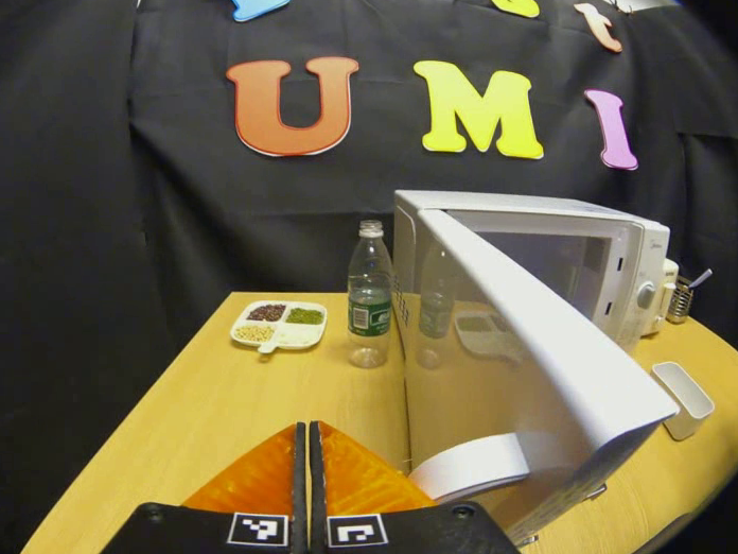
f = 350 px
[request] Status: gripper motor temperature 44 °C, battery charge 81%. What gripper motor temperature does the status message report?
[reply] 44 °C
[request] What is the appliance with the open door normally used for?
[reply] It is normally used for heating or cooking food quickly.
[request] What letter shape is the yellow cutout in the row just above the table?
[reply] The letter M
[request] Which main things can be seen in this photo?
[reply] A microwave with its door open, a plastic bottle, a divided tray of small foods, a white container, a wooden table, colourful letters on a black cloth and a gripper with orange fingers.
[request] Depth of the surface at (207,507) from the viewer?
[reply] 6.6 cm
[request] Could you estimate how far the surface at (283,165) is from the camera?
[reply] 74.1 cm
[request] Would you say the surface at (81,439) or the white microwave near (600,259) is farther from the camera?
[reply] The surface at (81,439)
